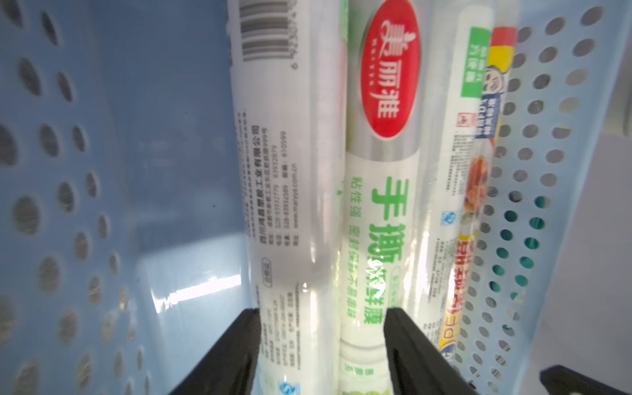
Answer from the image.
20 centimeters — is the spot at <137, 184> closer than that to the camera? yes
What's the depth of the spot at <146, 254> in this frame? Measure in centimetres. around 10.8 centimeters
Taking the spot at <279, 27> as the closer one, how much farther is the spot at <189, 72>? Measure in centimetres. around 3.0 centimeters
I'm trying to figure out how much farther back the spot at <424, 297> is than the spot at <205, 29>. Any idea? Measure in centimetres. around 4.9 centimeters
Need depth of the spot at <227, 257> from the camera. Measure in centimetres. around 12.6 centimeters
